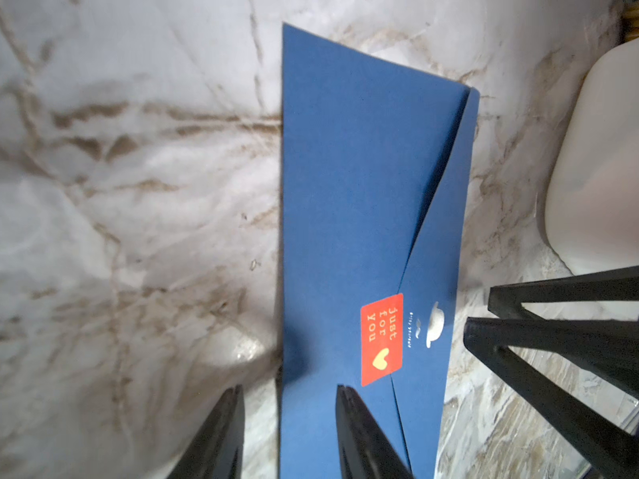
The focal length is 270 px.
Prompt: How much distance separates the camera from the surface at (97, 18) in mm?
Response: 62mm.

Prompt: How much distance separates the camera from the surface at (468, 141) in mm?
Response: 147mm.

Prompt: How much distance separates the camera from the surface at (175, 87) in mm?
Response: 73mm.

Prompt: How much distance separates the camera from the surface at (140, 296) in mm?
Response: 73mm.

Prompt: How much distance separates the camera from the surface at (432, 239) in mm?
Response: 140mm.

